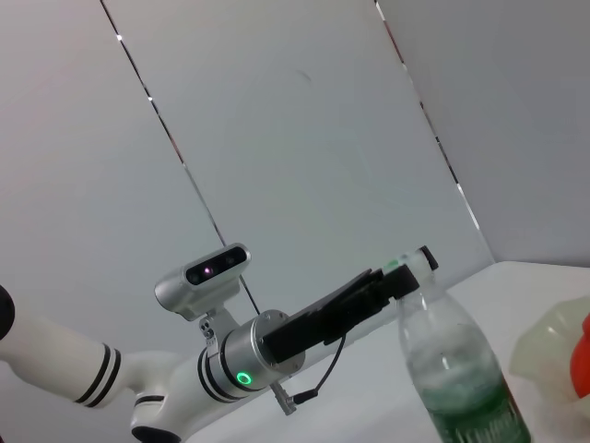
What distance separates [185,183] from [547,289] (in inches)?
21.55

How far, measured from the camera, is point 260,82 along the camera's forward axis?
902 millimetres

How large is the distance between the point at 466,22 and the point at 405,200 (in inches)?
11.91

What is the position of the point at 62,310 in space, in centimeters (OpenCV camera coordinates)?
(-34.8, 12.8, 82.0)

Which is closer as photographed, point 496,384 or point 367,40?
point 496,384

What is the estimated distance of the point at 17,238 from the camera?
2.643 ft

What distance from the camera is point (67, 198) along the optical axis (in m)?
0.82

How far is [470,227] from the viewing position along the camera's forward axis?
99.0cm

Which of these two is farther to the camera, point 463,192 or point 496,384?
point 463,192

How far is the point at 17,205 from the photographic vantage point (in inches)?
31.75

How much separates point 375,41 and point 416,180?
0.25m

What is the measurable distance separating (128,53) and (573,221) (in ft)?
2.26

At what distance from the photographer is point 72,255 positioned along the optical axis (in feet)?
2.70

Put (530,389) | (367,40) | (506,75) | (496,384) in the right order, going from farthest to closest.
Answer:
(367,40)
(506,75)
(530,389)
(496,384)

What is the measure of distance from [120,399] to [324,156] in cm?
49.2

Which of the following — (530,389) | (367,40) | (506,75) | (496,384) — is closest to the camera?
(496,384)

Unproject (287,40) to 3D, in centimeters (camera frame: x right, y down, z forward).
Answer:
(-2.3, -29.8, 91.5)

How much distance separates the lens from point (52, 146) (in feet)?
2.69

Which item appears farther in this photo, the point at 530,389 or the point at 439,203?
the point at 439,203

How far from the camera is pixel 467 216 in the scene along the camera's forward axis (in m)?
0.99

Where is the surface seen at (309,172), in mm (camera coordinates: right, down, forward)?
(13, -84, 922)

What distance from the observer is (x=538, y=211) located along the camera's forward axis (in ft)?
2.73

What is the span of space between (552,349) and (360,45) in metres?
0.62
